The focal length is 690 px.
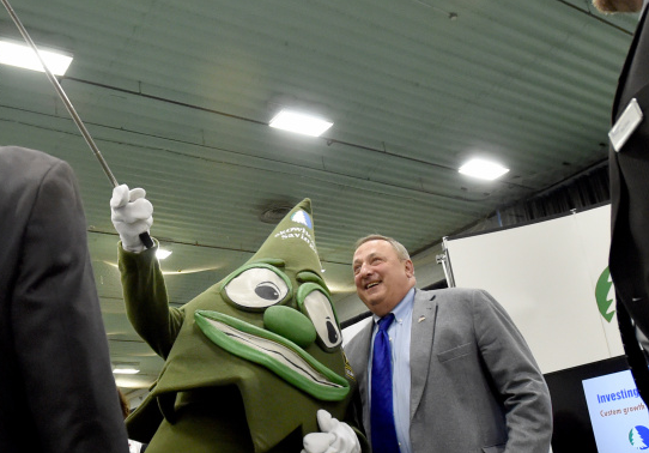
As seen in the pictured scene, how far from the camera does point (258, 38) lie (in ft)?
17.8

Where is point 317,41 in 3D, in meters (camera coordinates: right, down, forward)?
(-0.06, -1.47, 5.55)

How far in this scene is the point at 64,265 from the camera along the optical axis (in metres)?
0.91

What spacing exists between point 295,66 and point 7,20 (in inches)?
87.0

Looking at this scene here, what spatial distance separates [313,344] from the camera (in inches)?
71.3

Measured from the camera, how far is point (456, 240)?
4.59 meters

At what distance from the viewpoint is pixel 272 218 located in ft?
27.7

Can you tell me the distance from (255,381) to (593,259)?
139 inches

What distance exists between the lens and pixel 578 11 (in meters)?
5.56

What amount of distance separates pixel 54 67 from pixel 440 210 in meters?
5.12

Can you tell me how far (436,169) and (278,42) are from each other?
2.91 metres

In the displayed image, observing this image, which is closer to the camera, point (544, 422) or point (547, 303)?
point (544, 422)

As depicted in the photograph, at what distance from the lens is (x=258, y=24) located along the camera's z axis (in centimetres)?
528

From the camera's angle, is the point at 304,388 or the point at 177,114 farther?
the point at 177,114

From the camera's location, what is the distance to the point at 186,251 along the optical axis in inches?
364

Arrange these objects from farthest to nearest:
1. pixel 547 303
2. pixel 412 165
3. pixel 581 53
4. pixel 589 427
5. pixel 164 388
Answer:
pixel 412 165, pixel 581 53, pixel 547 303, pixel 589 427, pixel 164 388

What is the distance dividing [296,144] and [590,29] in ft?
9.33

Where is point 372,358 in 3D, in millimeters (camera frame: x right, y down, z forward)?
(149, 410, 2135)

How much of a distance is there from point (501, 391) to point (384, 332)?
0.39 metres

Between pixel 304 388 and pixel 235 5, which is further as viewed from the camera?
pixel 235 5

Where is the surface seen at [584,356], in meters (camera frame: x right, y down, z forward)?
(1.64, 0.82, 4.39)

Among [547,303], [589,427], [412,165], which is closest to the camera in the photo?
[589,427]

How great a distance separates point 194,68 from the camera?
5.68 m
